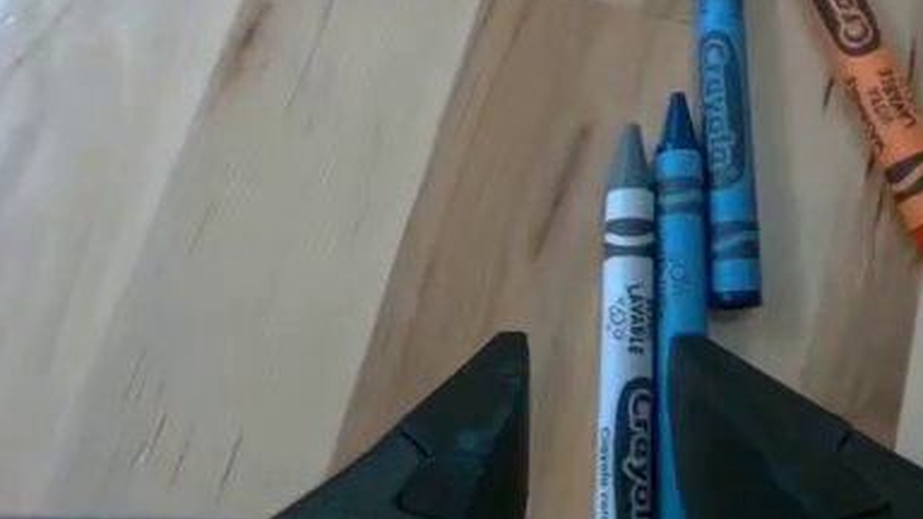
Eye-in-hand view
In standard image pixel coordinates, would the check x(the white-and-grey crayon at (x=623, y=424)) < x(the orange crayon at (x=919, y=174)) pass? yes
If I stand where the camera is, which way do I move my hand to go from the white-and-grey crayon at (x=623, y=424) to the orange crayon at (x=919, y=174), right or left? right
